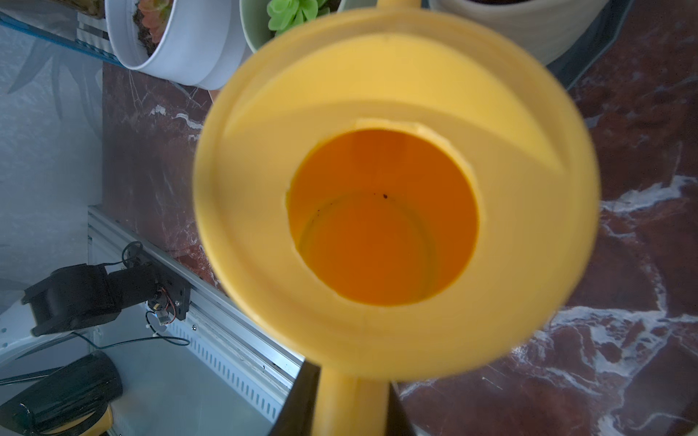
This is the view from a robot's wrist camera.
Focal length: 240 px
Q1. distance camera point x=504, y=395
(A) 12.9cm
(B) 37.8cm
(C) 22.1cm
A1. C

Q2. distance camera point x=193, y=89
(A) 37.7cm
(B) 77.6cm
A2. A

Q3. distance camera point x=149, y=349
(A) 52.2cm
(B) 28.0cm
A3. A

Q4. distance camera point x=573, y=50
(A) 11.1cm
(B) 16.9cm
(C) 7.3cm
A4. B

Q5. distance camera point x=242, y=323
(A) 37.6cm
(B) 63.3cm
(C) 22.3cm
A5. A

